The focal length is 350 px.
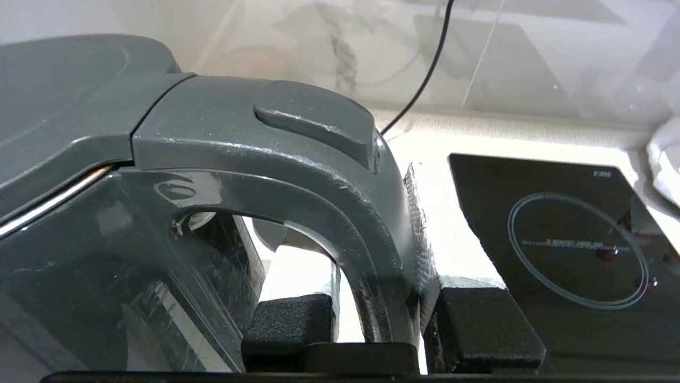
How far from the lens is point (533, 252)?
474mm

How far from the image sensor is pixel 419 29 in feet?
1.672

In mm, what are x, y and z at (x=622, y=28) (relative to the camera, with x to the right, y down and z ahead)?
(413, -246, 497)

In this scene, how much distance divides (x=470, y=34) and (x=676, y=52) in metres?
0.319

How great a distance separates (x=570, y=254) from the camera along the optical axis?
47.8cm

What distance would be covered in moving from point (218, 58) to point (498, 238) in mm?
511

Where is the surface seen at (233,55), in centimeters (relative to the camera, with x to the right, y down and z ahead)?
(-16.9, -22.6, 54.6)

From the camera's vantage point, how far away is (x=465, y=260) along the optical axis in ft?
0.255

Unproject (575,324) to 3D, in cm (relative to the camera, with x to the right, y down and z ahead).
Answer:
(28.5, 15.4, 41.1)

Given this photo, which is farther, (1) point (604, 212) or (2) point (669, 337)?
(1) point (604, 212)

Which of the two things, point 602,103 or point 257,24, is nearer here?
point 257,24

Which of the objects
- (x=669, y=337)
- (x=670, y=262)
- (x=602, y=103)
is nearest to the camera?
(x=669, y=337)

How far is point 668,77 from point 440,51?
0.392 metres

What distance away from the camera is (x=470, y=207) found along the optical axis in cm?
52.1

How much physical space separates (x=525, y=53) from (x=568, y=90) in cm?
11.6

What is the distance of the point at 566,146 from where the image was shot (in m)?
0.634

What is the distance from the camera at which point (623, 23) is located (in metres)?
0.492

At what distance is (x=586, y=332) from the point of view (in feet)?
1.330

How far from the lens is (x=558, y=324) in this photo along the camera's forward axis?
0.410 metres

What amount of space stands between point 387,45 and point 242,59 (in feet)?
0.760

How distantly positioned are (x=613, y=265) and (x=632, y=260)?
36 mm

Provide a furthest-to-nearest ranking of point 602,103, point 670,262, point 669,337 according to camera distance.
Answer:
point 602,103
point 670,262
point 669,337

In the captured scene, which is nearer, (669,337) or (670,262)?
(669,337)
